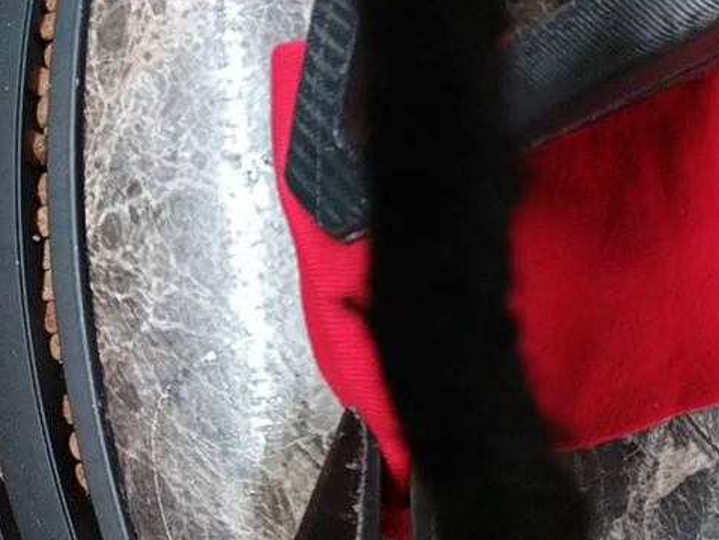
**What is the depth value of the point at 597,513? Measure in centimeters. Number only.**
9.6

**Between the point at 423,184 and the point at 63,429, what's closest to the camera?**
point at 423,184

**Ranking the point at 124,140 and the point at 444,161 by distance from the camera, which comes out farther?**
point at 124,140

